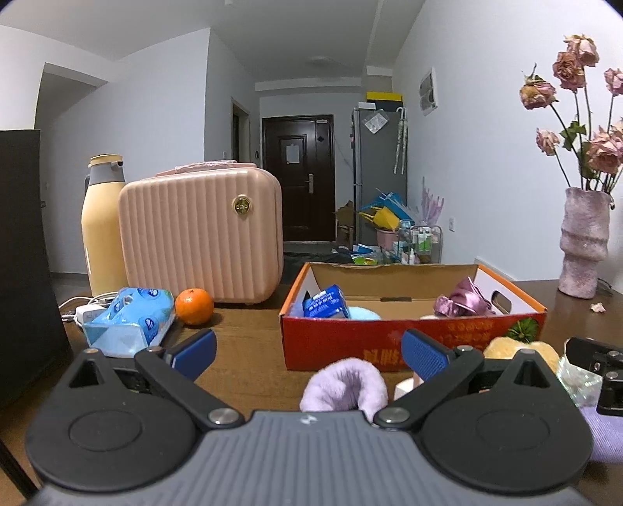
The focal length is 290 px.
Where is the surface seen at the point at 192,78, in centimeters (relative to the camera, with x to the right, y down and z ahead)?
(-116.3, -178.7, 229.0)

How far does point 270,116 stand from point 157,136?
2.405m

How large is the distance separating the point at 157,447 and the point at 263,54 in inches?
158.33

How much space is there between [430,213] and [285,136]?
10.363ft

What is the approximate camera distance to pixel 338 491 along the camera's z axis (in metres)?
0.038

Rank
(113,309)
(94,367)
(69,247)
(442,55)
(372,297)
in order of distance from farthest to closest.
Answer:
1. (69,247)
2. (442,55)
3. (372,297)
4. (113,309)
5. (94,367)

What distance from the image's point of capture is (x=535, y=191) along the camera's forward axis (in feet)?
2.808

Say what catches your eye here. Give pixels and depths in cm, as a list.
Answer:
- pink case (203, 238): 46.1 cm
- bench (241, 350): 36.2 cm
- bigger tissue pack (129, 321): 31.0 cm
- yellow flask (102, 226): 47.4 cm
- blue tissue pack (325, 304): 36.6 cm
- lilac scrunchie (345, 385): 21.7 cm

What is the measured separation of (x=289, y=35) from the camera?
2.523 meters

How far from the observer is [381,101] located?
278.3cm

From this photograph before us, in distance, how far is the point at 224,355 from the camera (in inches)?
13.77

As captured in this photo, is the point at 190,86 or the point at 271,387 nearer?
the point at 271,387

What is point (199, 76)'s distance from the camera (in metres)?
2.284

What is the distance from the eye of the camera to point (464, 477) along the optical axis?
1.42 inches

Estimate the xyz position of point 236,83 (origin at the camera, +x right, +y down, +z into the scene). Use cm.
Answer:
(-94.8, -226.8, 316.5)

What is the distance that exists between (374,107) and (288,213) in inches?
97.18

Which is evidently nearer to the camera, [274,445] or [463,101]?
[274,445]

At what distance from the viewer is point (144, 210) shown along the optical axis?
451mm
